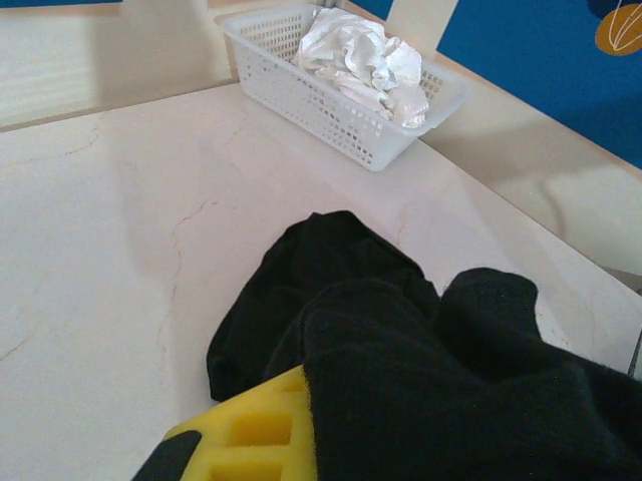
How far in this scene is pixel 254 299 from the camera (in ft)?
1.188

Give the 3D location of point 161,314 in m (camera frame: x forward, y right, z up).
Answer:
(0.365, -0.149, -0.069)

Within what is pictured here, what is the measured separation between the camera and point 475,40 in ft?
2.058

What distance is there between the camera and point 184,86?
63.2cm

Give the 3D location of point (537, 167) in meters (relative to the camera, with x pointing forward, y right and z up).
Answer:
(0.646, 0.356, 0.119)

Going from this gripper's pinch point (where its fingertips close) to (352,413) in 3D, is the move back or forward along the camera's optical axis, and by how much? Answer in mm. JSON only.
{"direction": "back", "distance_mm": 36}

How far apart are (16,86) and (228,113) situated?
262mm

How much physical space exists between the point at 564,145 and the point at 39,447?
28.60 inches

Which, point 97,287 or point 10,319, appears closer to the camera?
point 10,319

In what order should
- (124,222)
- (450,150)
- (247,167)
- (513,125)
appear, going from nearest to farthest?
(124,222) < (247,167) < (513,125) < (450,150)

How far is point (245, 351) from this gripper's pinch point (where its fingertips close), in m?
0.236

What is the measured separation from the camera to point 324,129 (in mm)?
599

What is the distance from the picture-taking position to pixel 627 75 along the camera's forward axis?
0.525m

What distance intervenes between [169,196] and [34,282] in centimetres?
16.3

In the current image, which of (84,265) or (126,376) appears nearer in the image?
(126,376)

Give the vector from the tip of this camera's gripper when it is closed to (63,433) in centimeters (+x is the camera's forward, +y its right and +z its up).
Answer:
(19.2, -19.0, -10.7)

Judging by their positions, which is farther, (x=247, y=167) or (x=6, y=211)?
(x=247, y=167)

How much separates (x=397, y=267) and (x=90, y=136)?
0.414 m

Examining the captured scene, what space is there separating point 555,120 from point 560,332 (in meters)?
0.328

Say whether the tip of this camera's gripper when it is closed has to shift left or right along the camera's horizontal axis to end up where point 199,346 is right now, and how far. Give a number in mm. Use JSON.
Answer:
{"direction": "left", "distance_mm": 112}

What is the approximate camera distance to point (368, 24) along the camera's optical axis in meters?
0.684

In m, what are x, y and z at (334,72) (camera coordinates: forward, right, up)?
(0.641, 0.021, 0.273)

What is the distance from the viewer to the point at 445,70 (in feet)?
2.202

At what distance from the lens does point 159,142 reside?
52.3 cm

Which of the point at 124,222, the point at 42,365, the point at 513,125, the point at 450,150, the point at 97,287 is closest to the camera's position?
the point at 42,365

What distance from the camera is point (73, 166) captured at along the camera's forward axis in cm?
45.6

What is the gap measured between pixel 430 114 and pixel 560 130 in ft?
0.652
